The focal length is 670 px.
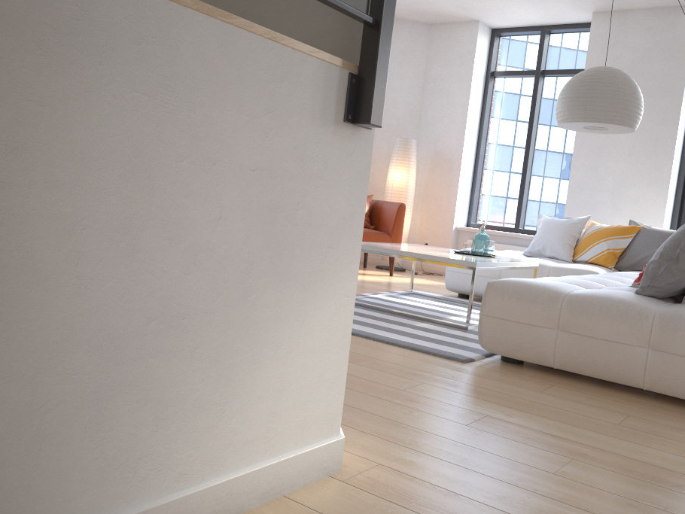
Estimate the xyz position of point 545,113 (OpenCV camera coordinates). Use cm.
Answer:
(236, -167, 774)

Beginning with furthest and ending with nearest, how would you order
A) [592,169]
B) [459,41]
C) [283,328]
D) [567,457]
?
[459,41]
[592,169]
[567,457]
[283,328]

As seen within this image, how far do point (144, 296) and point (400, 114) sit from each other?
726 cm

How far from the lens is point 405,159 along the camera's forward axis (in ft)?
25.3

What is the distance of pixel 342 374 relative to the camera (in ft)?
5.80

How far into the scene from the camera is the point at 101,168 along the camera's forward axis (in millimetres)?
1121

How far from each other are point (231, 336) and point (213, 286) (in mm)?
128

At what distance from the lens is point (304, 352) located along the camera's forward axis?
162cm

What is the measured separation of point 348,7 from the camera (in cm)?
151

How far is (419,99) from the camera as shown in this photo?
8.19m

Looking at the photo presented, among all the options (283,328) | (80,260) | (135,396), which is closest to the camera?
(80,260)

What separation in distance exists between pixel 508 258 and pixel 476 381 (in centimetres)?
224

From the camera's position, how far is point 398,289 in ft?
19.9

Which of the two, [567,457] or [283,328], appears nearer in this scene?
[283,328]

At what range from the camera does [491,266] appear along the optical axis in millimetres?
4353

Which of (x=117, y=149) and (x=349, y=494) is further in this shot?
(x=349, y=494)

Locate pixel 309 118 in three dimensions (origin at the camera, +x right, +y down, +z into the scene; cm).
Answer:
(-8, -31, 152)

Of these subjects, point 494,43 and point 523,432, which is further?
point 494,43

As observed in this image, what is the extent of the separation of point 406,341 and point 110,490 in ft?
8.27

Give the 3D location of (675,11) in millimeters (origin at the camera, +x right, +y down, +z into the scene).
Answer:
(3264, -2405, 6494)

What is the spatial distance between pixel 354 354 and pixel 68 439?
2143 mm

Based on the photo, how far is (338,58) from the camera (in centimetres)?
157

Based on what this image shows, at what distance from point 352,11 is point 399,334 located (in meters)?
2.50
